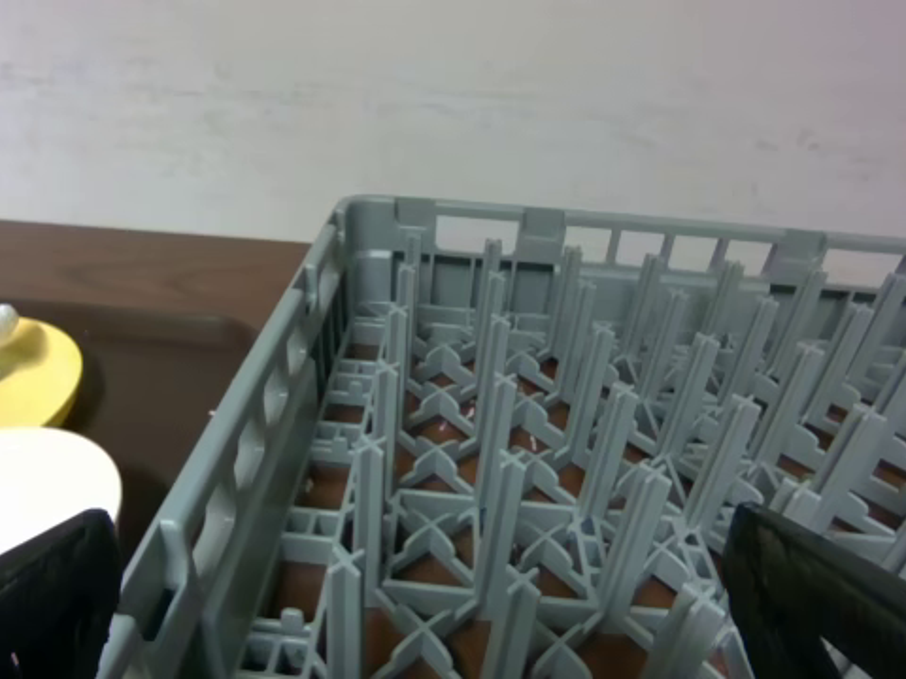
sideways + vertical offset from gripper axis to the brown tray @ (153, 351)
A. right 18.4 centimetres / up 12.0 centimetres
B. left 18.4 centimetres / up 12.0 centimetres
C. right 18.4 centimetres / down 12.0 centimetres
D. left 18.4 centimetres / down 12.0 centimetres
D
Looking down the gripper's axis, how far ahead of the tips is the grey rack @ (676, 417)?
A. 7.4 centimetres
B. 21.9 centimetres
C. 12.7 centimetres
B
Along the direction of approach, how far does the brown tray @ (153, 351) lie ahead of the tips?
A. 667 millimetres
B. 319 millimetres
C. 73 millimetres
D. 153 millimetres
B
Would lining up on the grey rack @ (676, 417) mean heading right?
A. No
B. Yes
B
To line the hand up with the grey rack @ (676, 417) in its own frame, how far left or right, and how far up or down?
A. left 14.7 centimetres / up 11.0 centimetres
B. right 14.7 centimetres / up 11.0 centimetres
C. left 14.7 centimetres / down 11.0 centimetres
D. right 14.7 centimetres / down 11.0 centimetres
D
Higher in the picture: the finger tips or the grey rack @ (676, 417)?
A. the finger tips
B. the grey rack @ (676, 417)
B
